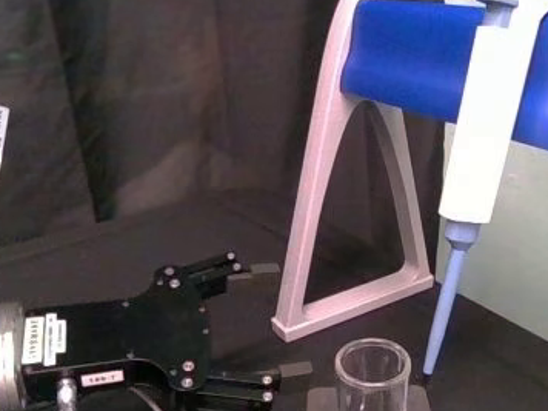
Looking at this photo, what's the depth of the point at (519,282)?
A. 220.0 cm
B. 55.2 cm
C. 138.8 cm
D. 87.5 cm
D. 87.5 cm

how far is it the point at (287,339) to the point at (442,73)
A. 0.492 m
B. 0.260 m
B. 0.260 m

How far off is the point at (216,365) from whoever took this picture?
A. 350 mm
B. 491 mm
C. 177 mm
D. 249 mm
B. 491 mm

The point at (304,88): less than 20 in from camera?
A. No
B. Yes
A. No

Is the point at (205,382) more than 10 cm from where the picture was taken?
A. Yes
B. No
A. Yes

